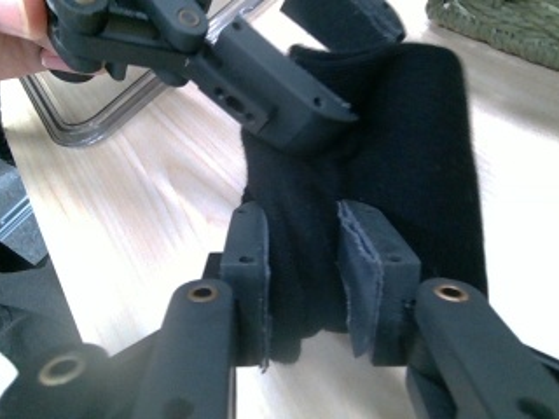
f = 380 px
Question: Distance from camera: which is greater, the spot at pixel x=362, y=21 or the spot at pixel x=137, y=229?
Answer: The spot at pixel x=137, y=229.

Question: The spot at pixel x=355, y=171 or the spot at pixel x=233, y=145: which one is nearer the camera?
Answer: The spot at pixel x=355, y=171.

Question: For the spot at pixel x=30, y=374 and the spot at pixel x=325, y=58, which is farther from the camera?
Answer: The spot at pixel x=325, y=58.

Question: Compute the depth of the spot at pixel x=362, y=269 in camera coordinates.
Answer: 7.6 cm.

